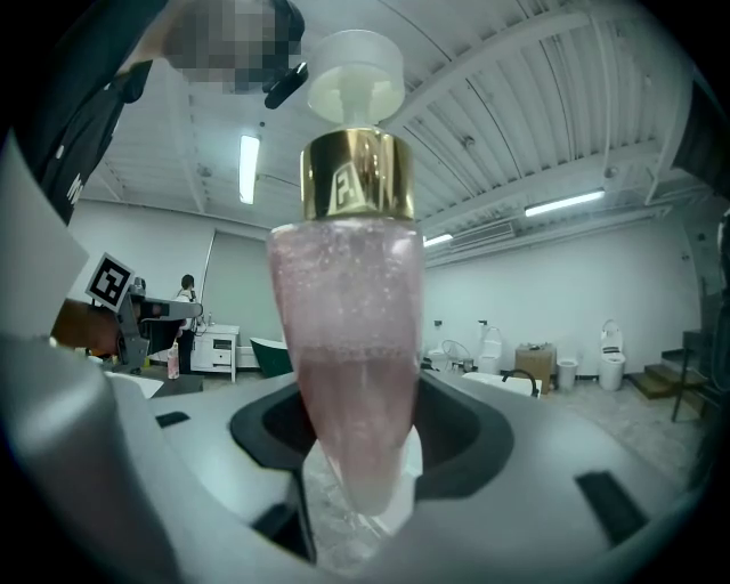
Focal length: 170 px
The spot at pixel (435, 224) or the spot at pixel (438, 361), which one's closer?
=> the spot at pixel (435, 224)
Which is closer to the camera if you compare the spot at pixel (230, 163) and the spot at pixel (219, 329)?
=> the spot at pixel (230, 163)
From the spot at pixel (438, 361), how far is the spot at pixel (435, 224)?
=> about 2.82 m
the depth at the spot at pixel (207, 260)?
=> about 2.57 m
From this vantage point, how far off is the spot at pixel (435, 358)?
=> about 3.49 m
